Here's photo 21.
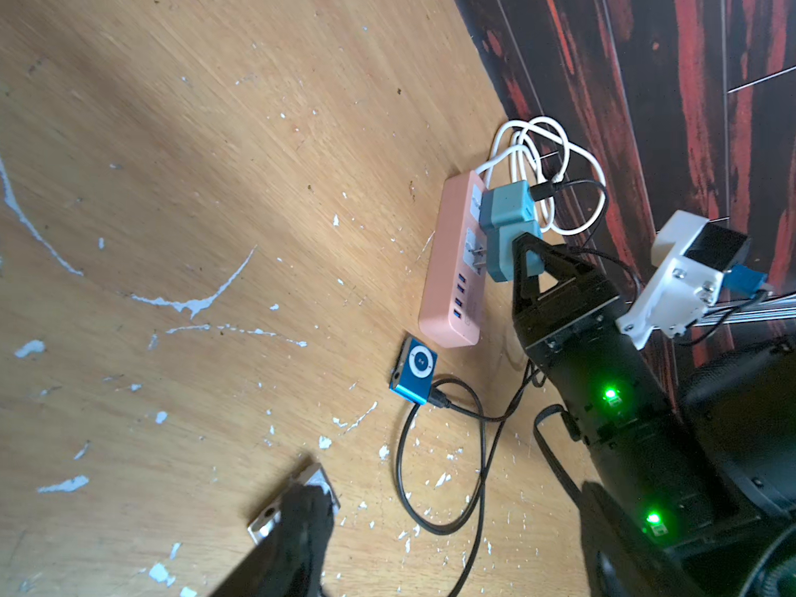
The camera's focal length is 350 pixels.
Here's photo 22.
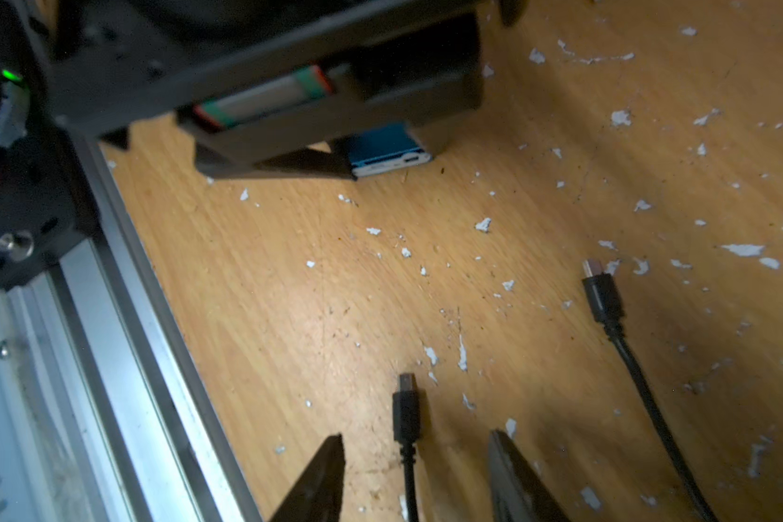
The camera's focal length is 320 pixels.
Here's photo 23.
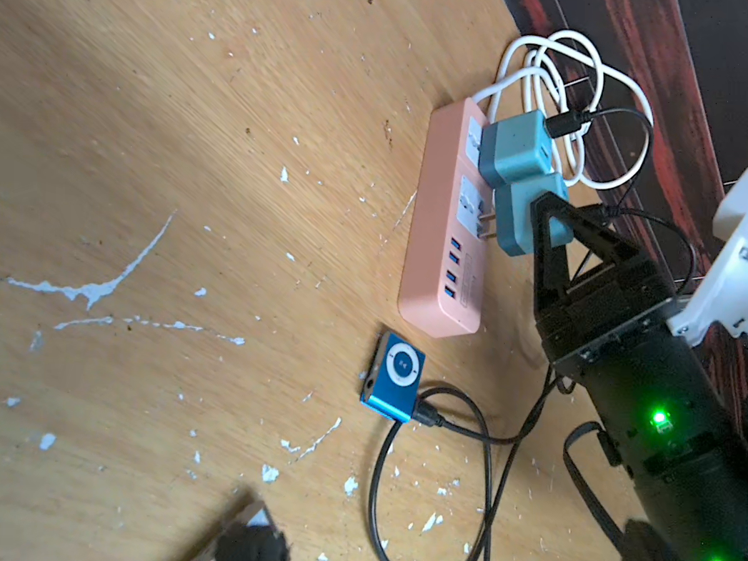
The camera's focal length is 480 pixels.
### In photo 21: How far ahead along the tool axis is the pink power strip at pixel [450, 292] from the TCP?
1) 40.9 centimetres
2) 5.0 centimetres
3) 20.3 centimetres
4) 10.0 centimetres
3

